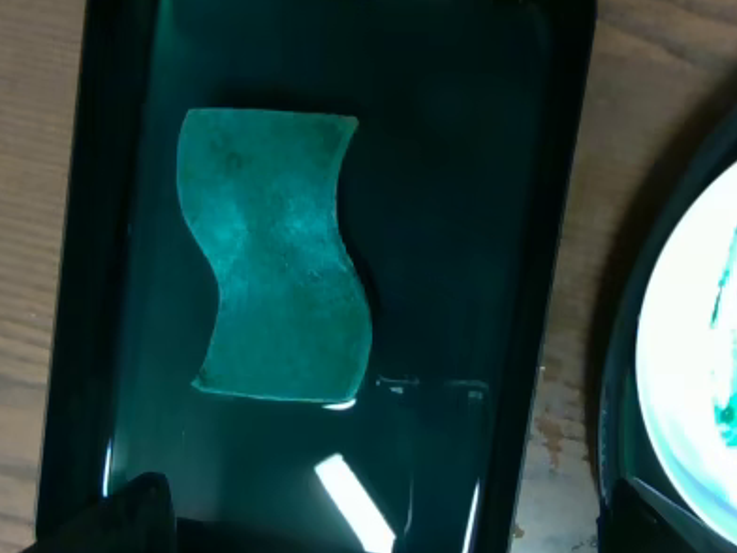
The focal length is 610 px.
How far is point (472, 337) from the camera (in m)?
0.27
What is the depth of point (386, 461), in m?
0.27
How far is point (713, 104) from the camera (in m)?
0.26
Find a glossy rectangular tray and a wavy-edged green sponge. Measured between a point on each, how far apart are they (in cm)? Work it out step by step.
Glossy rectangular tray: at (104, 236), depth: about 26.1 cm
Wavy-edged green sponge: at (275, 252), depth: about 24.5 cm
Gap across the image: about 7.7 cm
Depth gap = 26.1 - 24.5 = 1.6 cm
Straight-line distance = sqrt(gap across the image^2 + depth gap^2) = sqrt(7.7^2 + 1.6^2) = 7.9 cm
